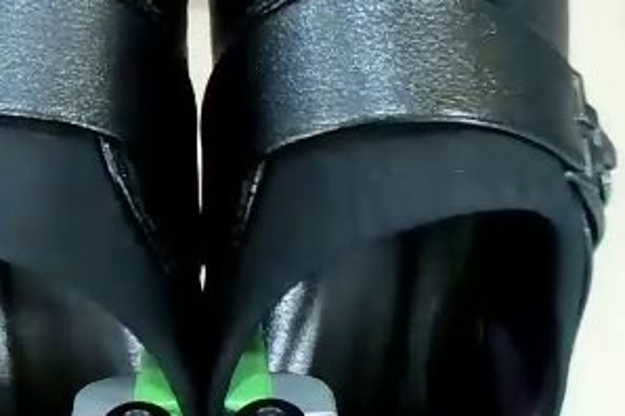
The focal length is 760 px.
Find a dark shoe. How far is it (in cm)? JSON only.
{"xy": [405, 146], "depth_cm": 10.8}
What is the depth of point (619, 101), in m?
0.351
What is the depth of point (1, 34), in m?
0.113
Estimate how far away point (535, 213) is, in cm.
10.7
